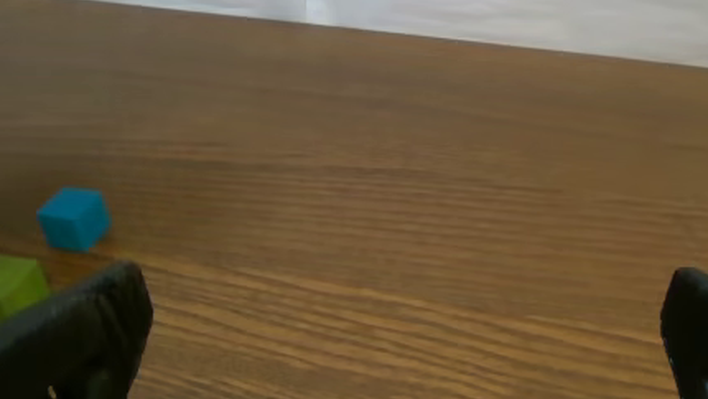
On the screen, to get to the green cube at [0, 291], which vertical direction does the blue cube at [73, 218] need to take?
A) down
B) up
A)
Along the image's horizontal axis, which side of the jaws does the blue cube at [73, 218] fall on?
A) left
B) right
A)
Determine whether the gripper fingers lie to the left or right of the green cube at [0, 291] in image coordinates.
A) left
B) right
B)
